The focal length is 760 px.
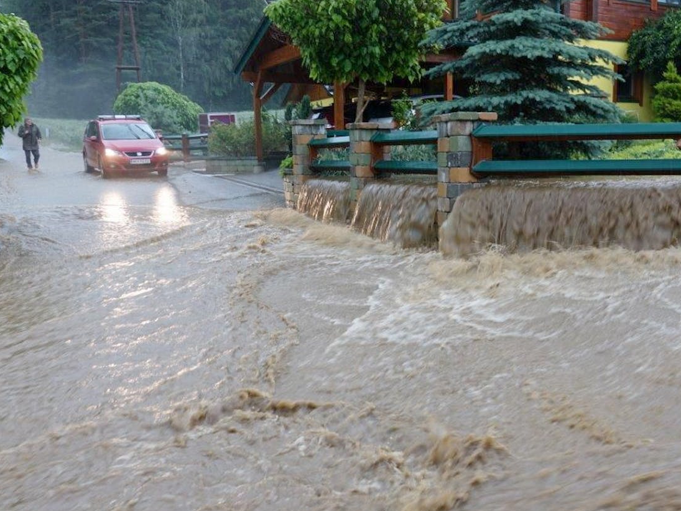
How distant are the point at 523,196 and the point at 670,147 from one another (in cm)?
753

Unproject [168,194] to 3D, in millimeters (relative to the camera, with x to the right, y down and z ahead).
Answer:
(-3621, -1292, 16566)

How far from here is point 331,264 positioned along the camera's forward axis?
8189 mm

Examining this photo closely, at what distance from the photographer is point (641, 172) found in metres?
7.21

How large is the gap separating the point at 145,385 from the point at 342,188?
21.1 feet

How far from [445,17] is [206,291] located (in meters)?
13.5

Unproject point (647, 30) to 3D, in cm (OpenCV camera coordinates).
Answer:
(778, -571, 1886)

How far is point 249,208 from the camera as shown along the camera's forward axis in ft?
45.4

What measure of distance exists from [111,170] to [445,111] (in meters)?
12.1

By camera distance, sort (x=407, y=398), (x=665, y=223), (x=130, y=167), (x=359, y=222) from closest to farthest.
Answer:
(x=407, y=398), (x=665, y=223), (x=359, y=222), (x=130, y=167)

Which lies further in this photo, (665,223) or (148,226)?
(148,226)

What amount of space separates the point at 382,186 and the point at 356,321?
4.00 metres

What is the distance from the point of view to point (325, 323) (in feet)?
19.1

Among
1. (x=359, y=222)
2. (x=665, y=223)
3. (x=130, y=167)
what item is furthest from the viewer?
(x=130, y=167)

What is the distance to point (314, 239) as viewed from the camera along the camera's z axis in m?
9.83

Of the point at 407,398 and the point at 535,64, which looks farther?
the point at 535,64

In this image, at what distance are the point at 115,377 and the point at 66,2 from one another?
56.0 meters

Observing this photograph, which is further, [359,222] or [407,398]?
[359,222]

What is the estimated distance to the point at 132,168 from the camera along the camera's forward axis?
67.4 ft

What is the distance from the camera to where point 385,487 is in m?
3.33

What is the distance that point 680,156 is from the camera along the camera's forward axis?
12.8m

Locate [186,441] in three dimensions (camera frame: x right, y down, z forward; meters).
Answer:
(-0.77, 0.94, 3.92)

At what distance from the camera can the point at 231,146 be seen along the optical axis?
76.8 feet
